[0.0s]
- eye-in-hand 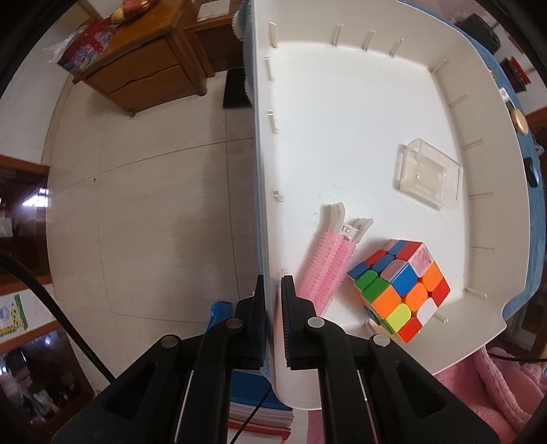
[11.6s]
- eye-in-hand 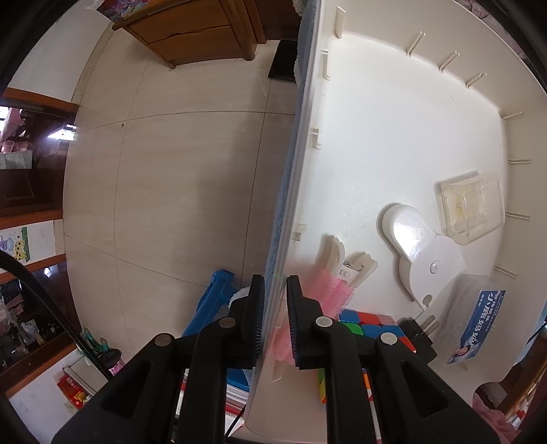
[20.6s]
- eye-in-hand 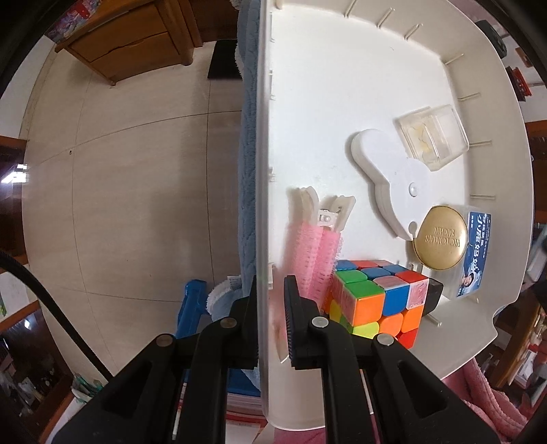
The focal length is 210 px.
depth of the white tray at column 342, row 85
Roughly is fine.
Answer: 14 centimeters.
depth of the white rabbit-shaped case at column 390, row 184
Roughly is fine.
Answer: 15 centimeters.
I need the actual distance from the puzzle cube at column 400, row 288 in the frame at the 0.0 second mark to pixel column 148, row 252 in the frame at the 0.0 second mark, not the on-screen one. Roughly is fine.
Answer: 119 centimeters.
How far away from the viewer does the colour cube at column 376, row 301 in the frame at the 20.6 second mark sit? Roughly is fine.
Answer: 10 centimeters.
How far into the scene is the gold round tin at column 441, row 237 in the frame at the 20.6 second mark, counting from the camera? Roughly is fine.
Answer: 15 centimeters.
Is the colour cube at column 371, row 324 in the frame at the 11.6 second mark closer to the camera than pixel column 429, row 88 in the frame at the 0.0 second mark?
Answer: Yes.
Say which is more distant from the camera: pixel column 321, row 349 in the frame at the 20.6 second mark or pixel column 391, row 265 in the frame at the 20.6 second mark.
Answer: Pixel column 391, row 265 in the frame at the 20.6 second mark.
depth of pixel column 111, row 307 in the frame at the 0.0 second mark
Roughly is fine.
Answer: 102 centimeters.
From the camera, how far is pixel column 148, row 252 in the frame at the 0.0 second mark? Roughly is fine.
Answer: 101 centimeters.
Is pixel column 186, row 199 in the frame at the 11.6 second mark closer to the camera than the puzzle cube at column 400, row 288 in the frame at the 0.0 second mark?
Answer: No.
